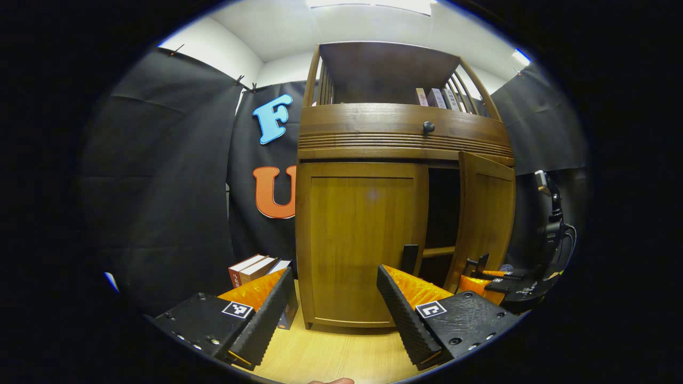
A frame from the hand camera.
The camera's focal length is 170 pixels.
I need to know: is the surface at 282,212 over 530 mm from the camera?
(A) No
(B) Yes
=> B
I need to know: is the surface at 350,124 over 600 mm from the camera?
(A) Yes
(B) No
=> B
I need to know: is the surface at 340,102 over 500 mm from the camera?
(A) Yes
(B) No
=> A
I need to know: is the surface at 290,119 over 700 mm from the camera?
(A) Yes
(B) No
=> A
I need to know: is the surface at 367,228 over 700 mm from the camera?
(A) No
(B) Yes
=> A
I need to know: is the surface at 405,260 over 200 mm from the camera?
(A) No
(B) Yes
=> B
